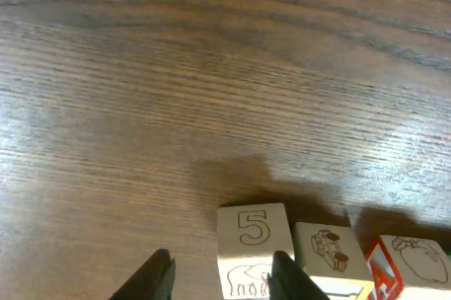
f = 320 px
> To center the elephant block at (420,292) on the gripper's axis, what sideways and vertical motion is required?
8.6 cm to the right; 4.1 cm down
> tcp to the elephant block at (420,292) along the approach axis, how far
2.6 cm
